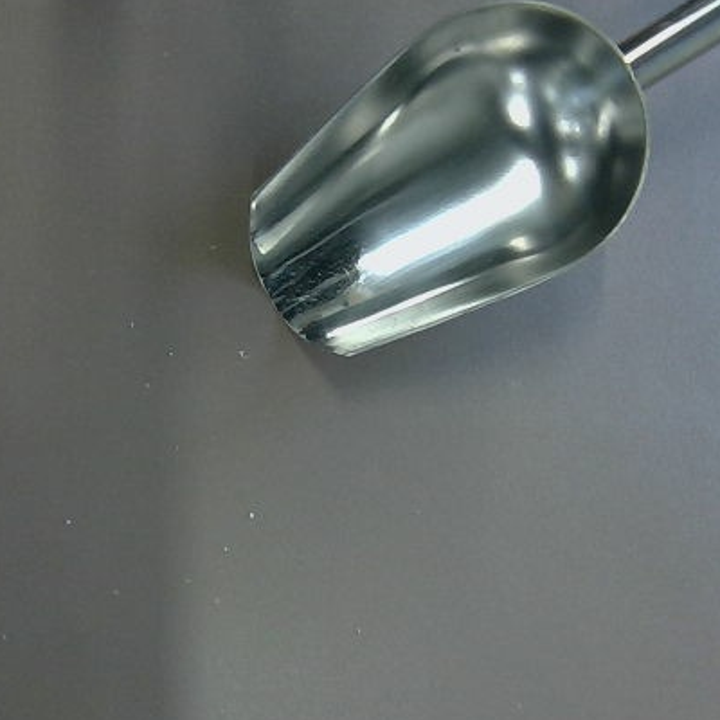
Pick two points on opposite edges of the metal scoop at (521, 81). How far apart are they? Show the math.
Physical size ≈ 8.9 cm
Opposite edges: (462, 14), (631, 204)
Size in pixels = √((631 - 462)² + (204 - 14)²) = 254 px
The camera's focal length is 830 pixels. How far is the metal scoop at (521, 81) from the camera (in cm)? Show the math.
Depth = focal length × physical size / size in pixels = 830 × 8.9 / 254 = 29.1 cm
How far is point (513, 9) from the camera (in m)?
0.288
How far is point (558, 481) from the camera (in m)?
0.328
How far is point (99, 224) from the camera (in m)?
0.323
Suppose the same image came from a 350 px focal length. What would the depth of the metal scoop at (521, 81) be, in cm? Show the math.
Depth = focal length × physical size / size in pixels = 350 × 8.9 / 254 = 12.3 cm
